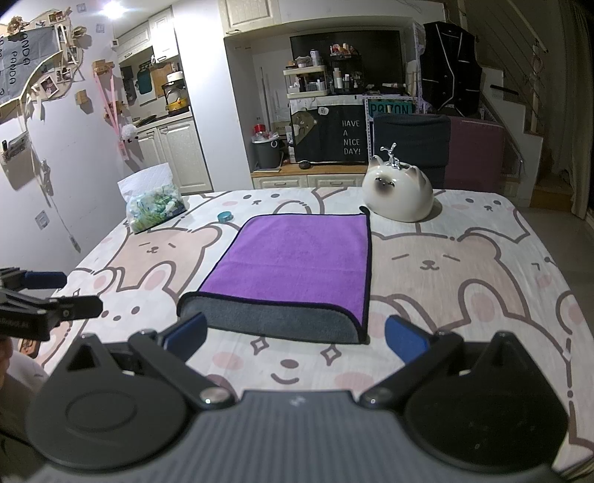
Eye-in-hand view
Which would the camera see as farther away: the spot at pixel (221, 278) or the spot at pixel (260, 336)? Use a full sentence. In this photo, of the spot at pixel (221, 278) and the spot at pixel (260, 336), the more distant one is the spot at pixel (221, 278).
What depth would a depth sensor at the camera report for the spot at pixel (410, 63), in meters? Use a full sentence. From where the picture was taken, the spot at pixel (410, 63) is about 1.687 m away.
Determine whether the spot at pixel (450, 224) is located at a distance greater than 0.25 m from the camera. Reply YES or NO. YES
Depth estimate for the spot at pixel (511, 264), please. (Unit: meters) Use a full sentence. The spot at pixel (511, 264) has a depth from the camera of 0.414 m.
